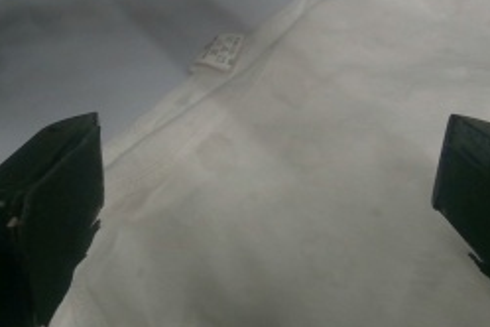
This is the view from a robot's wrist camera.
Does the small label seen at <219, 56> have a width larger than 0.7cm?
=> Yes.
